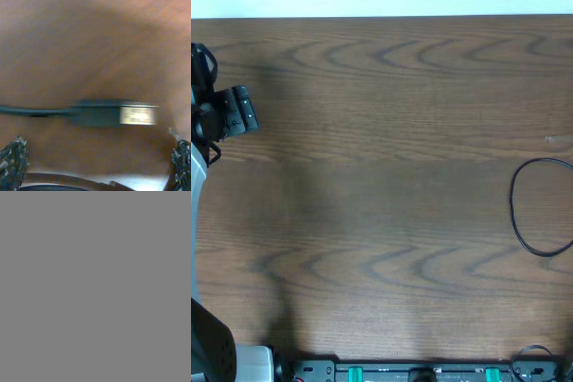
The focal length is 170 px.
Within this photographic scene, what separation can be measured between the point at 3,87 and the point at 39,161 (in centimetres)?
4.7

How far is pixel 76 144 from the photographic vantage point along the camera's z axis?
0.321 ft

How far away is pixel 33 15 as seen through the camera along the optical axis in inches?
3.76

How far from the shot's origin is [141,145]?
98 millimetres

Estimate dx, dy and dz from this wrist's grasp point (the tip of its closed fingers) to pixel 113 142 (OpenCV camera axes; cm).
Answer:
(1.0, -0.7, 0.3)

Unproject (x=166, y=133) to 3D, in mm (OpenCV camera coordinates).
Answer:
(40, 22, 97)

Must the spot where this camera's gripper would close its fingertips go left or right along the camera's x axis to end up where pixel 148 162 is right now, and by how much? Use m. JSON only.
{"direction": "right", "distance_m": 0.030}

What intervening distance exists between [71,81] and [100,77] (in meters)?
0.02

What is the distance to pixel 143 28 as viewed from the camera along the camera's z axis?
96 mm

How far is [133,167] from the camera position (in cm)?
9.8

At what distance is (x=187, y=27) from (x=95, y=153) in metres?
0.09

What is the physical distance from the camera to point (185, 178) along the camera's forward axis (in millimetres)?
76

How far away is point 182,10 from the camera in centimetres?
9.5

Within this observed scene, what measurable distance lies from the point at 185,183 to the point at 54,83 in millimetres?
80

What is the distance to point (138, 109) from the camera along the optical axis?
9.7cm

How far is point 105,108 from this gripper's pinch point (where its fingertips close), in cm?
2.7

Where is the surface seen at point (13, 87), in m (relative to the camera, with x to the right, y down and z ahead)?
(-0.046, -0.005, 0.097)

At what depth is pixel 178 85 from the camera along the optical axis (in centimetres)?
9.7

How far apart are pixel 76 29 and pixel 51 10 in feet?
0.06

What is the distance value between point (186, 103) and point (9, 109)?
100 millimetres

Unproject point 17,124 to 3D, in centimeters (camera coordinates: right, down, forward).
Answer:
(-4.4, 1.6, 9.7)
